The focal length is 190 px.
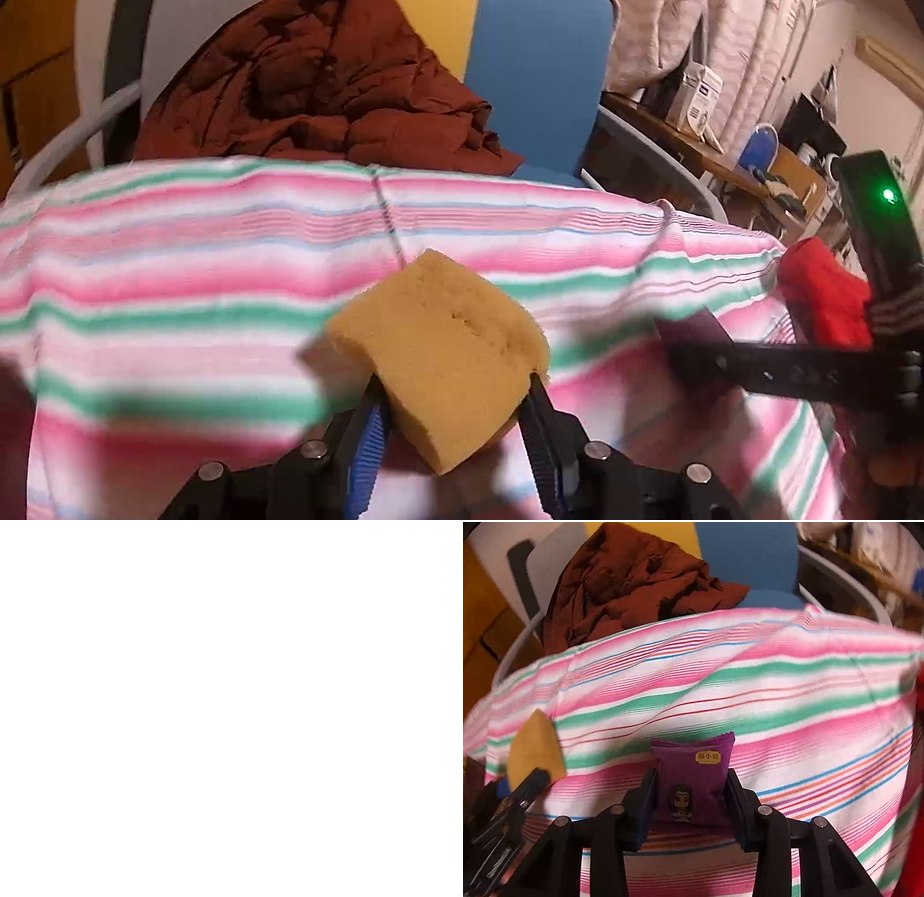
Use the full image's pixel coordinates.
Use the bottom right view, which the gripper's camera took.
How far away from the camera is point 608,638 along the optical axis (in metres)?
0.239

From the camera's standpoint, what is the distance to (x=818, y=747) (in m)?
0.123

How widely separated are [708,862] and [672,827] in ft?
0.116

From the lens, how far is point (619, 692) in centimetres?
17.8

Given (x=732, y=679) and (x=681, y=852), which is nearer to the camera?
(x=681, y=852)

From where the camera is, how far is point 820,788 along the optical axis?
108 mm

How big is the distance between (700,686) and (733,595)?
18.28 inches

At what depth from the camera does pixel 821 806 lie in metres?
0.101

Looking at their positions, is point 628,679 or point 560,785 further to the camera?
point 628,679

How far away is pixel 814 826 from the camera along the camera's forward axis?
0.061 metres

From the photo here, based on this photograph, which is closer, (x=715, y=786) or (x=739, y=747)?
(x=715, y=786)

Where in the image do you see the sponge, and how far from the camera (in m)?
[534,750], 0.123 m

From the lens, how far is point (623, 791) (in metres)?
0.129

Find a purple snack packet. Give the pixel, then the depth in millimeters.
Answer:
(693,779), 106 millimeters

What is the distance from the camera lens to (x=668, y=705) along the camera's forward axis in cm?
16.1

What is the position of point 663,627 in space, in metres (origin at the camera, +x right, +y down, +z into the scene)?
(-0.037, -0.102, 0.221)

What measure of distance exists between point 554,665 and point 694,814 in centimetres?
29.2

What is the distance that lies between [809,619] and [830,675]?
0.289 feet

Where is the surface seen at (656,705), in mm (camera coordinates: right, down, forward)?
(-32, -4, 163)
